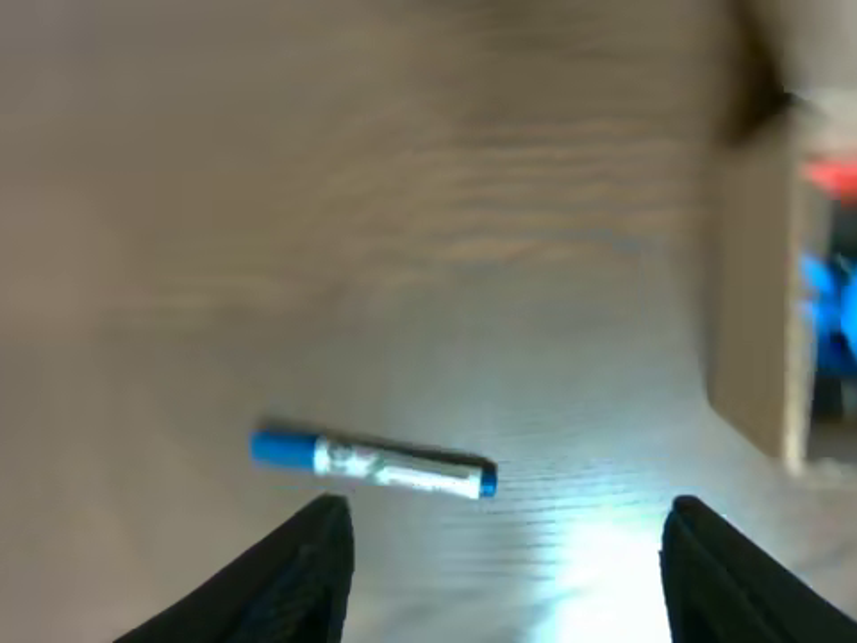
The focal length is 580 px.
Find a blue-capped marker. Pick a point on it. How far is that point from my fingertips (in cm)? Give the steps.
Where the fingertips would meet: pixel (496, 528), depth ≈ 9.5 cm
Blue-capped marker: pixel (309, 452), depth ≈ 32.1 cm
Forward = object depth − fingertip depth = 32.1 − 9.5 = 22.6 cm
Right of the fingertips ≈ -10.6 cm
Down from the fingertips ≈ 3.8 cm
Total distance = √(forward² + right² + down²) = √(22.6² + (-10.6)² + 3.8²) = 25.2 cm
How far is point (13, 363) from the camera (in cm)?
33.8
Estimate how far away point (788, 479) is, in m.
0.322
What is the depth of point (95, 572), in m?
0.347
